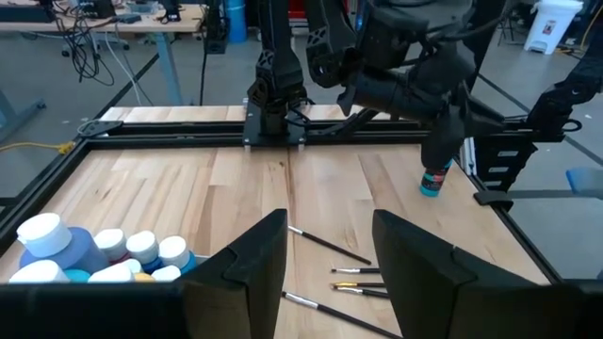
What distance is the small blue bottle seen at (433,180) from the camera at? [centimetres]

50.0 centimetres

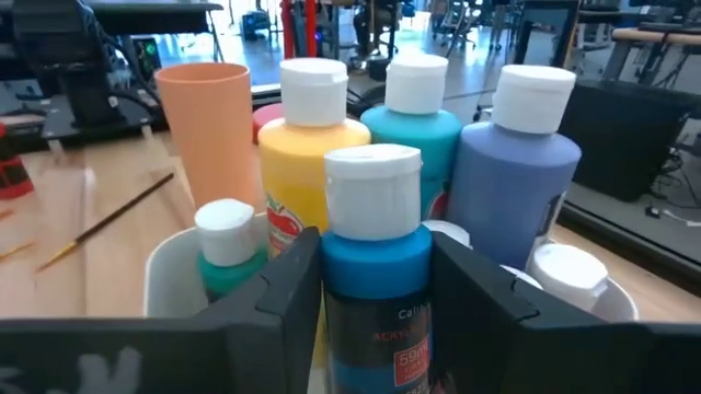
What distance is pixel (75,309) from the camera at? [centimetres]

24.1 centimetres

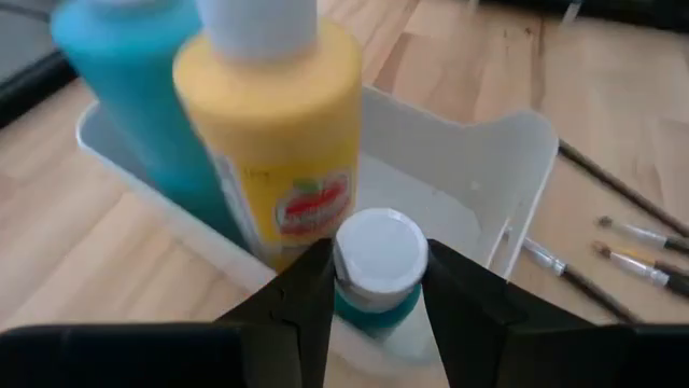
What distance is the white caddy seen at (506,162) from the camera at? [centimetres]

18.9 centimetres

